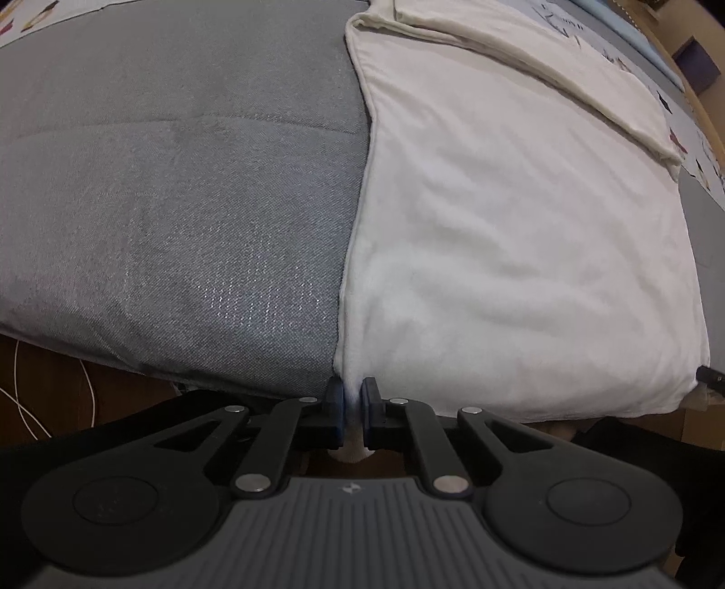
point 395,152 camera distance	7.5 inches
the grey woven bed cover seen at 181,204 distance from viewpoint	6.4 inches
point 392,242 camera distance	7.0 inches
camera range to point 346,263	6.6 inches
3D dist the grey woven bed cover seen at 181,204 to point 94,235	2.3 inches
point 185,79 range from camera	7.2 inches
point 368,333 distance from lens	6.5 inches
